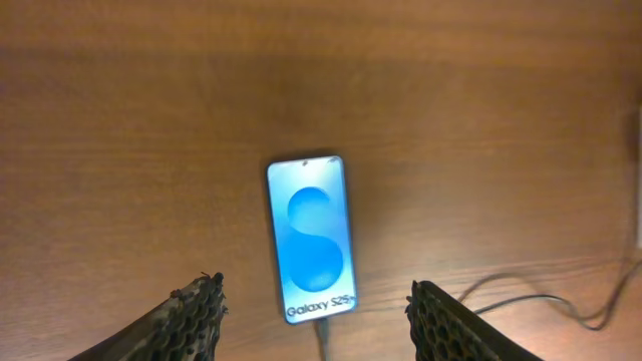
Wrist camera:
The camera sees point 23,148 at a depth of 25 centimetres.
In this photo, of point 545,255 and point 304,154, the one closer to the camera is point 304,154.
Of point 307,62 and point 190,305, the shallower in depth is point 190,305.
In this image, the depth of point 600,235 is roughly 44 centimetres.
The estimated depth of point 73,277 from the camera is 27 centimetres.
